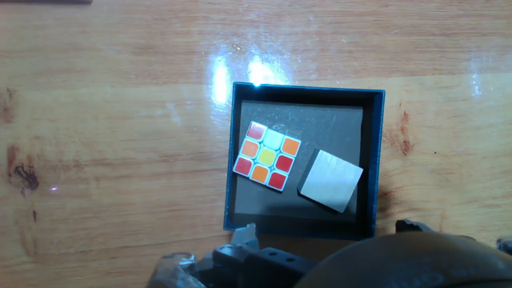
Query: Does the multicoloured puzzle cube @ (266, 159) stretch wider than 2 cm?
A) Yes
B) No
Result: A) Yes
